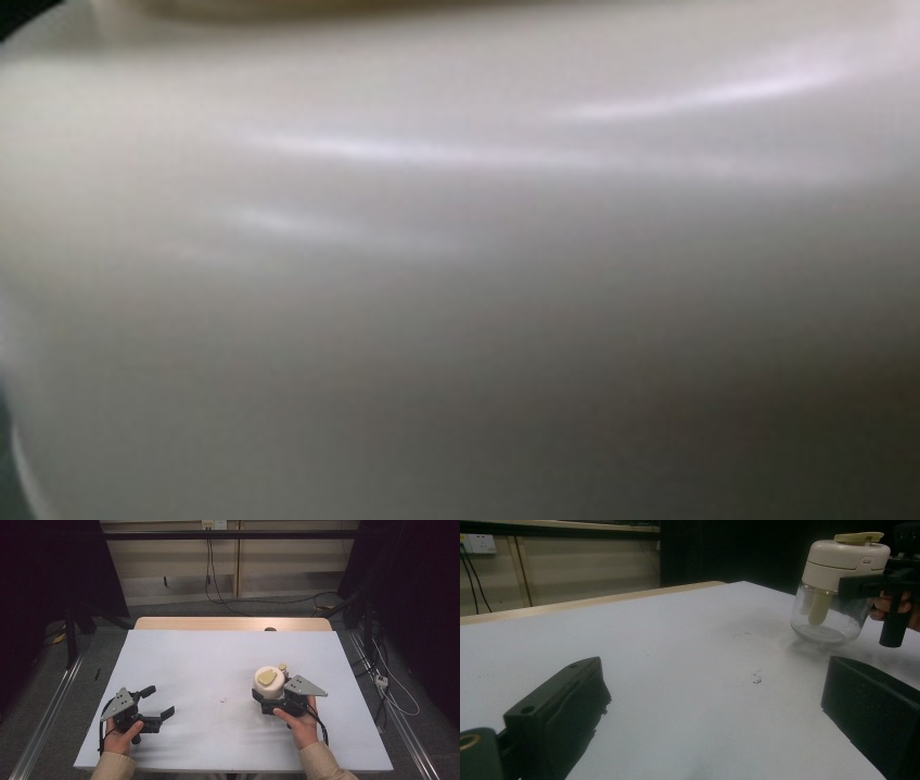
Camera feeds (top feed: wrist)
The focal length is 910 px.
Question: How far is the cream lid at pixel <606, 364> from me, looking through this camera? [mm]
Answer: approximately 43 mm

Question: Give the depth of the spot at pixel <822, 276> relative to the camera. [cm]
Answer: approximately 4.3 cm

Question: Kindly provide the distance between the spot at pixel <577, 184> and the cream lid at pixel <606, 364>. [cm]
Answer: approximately 0.9 cm

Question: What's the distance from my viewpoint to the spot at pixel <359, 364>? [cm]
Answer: approximately 4.5 cm

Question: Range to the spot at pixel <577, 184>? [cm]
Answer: approximately 4.5 cm

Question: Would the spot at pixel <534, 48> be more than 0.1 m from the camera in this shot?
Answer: nope

